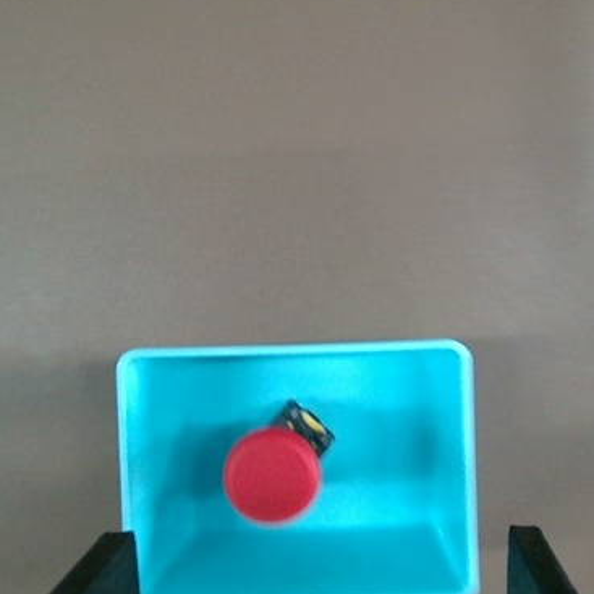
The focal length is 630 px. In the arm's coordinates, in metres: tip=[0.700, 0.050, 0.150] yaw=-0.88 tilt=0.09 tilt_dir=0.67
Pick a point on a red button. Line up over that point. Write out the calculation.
Red button: at (272, 473)
Where the gripper would land: (346, 426)
Gap right in the picture ≈ -0.027 m
Gap up in the picture ≈ -0.003 m
Picture right, in the arm's axes = (cos(yaw), sin(yaw)) = (cos(-0.88), sin(-0.88)) = (0.637, -0.771)
Picture up, in the arm's axes = (-sin(yaw), cos(yaw)) = (0.771, 0.637)
Move = gap right × picture right + gap up × picture up = -0.027 × (0.637, -0.771) + (-0.003) × (0.771, 0.637) = (-0.020, 0.019) m
Target = tip + move = (0.700, 0.050) + (-0.020, 0.019) = (0.680, 0.069) m
Distance to move = √((-0.020)² + 0.019²) = 0.028 m
Lined up already (within 0.02 m)? 0.028 ≥ 0.02, so no
